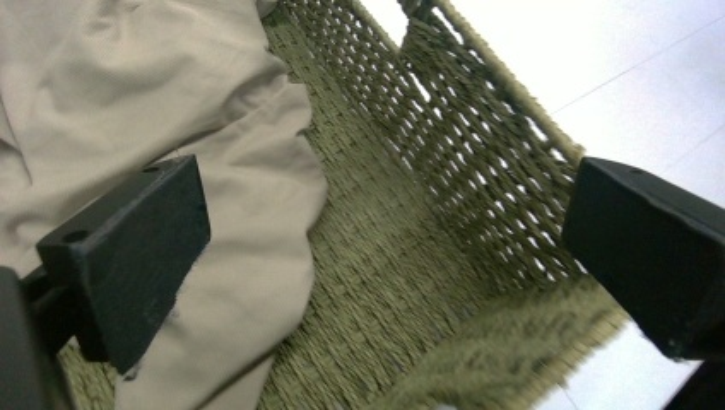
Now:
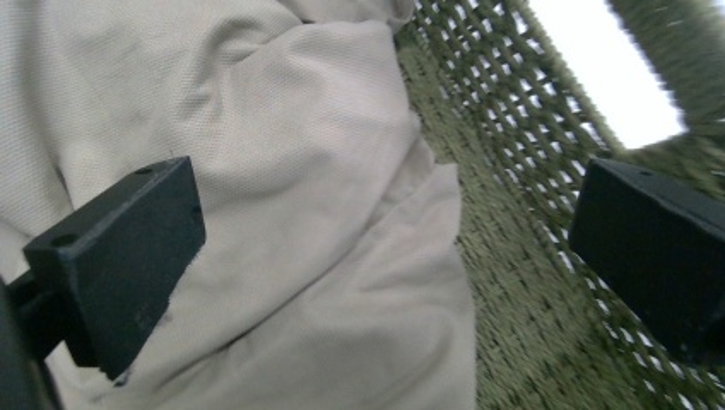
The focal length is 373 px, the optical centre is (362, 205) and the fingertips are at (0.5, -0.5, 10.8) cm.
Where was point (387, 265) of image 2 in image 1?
[248, 147]
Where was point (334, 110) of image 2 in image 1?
[200, 34]
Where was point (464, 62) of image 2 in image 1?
[318, 27]
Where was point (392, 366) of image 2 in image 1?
[256, 210]
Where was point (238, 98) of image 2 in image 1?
[133, 30]
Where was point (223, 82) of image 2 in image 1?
[122, 21]
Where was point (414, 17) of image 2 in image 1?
[285, 2]
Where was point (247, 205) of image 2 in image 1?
[135, 93]
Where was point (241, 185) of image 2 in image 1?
[130, 77]
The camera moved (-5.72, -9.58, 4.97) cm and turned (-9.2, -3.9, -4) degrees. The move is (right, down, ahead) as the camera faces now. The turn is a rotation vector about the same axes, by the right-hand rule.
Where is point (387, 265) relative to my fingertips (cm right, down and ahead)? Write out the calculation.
Match in image 1: (248, 147)
Lens distortion: small
With the camera's turn undone = (248, 147) rotated by (9.2, 3.9, 4) degrees = (278, 78)
Parallax in y = 78 - 265 = -187 px
Pixels from centre = 78 - 205 = -127 px
Depth = (focal length × move down - pixels from centre × move ahead) / parallax = (373 × (-9.58) - (-127) × 4.97) / (-187) = (-3573.34 - (-631.19)) / (-187) = -2942.15 / (-187) = 15.7 cm
Right of the camera = (x - centre x) × depth / focal length = (387 - 362) × 15.7 / 373 = 1.1 cm
Down from the camera = (y - centre y) × depth / focal length = (265 - 205) × 15.7 / 373 = 2.5 cm
From the fingertips = (right, down, depth) - fingertips = (1.1, 2.5, 15.7) - (0.5, -0.5, 10.8) = (0.6, 3.0, 4.9) cm
Between the fingers? no
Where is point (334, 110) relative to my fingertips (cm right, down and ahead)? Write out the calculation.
Match in image 1: (200, 34)
Lens distortion: small
With the camera's turn undone = (200, 34) rotated by (9.2, 3.9, 4) degrees = (231, -50)
Parallax in y = -50 - 110 = -160 px
Pixels from centre = -50 - 205 = -255 px
Depth = (focal length × move down - pixels from centre × move ahead) / parallax = (373 × (-9.58) - (-255) × 4.97) / (-160) = (-3573.34 - (-1267.35)) / (-160) = -2305.99 / (-160) = 14.4 cm
Right of the camera = (x - centre x) × depth / focal length = (334 - 362) × 14.4 / 373 = -1.1 cm
Down from the camera = (y - centre y) × depth / focal length = (110 - 205) × 14.4 / 373 = -3.7 cm
From the fingertips = (right, down, depth) - fingertips = (-1.1, -3.7, 14.4) - (0.5, -0.5, 10.8) = (-1.6, -3.2, 3.6) cm
Between the fingers? no
